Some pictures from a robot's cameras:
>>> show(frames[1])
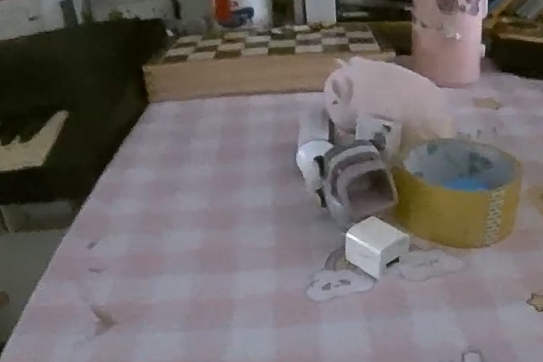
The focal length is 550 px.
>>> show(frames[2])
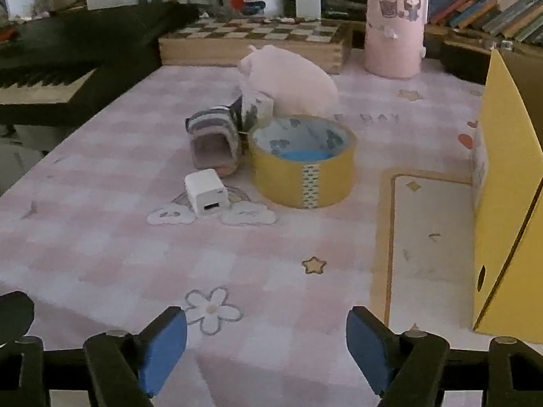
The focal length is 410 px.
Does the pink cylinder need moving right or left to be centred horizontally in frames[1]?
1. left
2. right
1
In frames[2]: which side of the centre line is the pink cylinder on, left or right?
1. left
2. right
2
